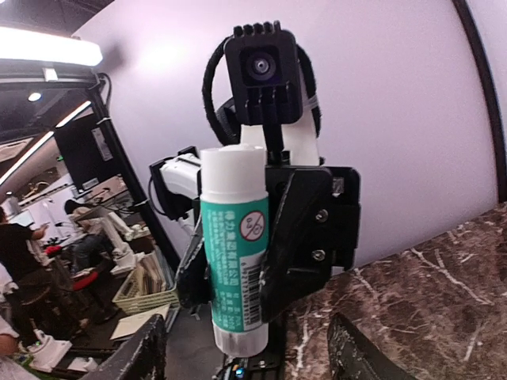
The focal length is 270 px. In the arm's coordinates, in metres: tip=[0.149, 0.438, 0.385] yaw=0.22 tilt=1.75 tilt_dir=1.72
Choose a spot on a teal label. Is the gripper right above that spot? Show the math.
Teal label: at (234, 229)
Going straight down, the gripper lands at: (247, 328)
Gap right in the image ≈ 0.012 m (measured parallel to the ground, though from here the point appears left of the landing spot)
Gap up in the image ≈ 0.002 m
Image right, in the arm's axes = (cos(yaw), sin(yaw)) = (cos(0.22), sin(0.22)) = (0.976, 0.218)
Image up, in the arm's axes = (-sin(yaw), cos(yaw)) = (-0.218, 0.976)
Move = gap right × image right + gap up × image up = 0.012 × (0.976, 0.218) + 0.002 × (-0.218, 0.976) = (0.011, 0.005) m
Target = tip + move = (0.149, 0.438) + (0.011, 0.005) = (0.160, 0.443) m
Distance to move = √(0.011² + 0.005²) = 0.012 m
Lined up (within 0.02 m)? 0.012 < 0.02, so yes
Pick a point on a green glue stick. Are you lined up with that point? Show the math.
Green glue stick: at (233, 176)
Going straight down, the gripper lands at: (247, 328)
Gap right in the image ≈ 0.017 m (measured parallel to the ground, though from here the point appears left of the landing spot)
Gap up in the image ≈ 0.004 m
Image right, in the arm's axes = (cos(yaw), sin(yaw)) = (cos(0.22), sin(0.22)) = (0.976, 0.218)
Image up, in the arm's axes = (-sin(yaw), cos(yaw)) = (-0.218, 0.976)
Move = gap right × image right + gap up × image up = 0.017 × (0.976, 0.218) + 0.004 × (-0.218, 0.976) = (0.016, 0.008) m
Target = tip + move = (0.149, 0.438) + (0.016, 0.008) = (0.165, 0.446) m
Distance to move = √(0.016² + 0.008²) = 0.018 m
Lined up (within 0.02 m)? 0.018 < 0.02, so yes
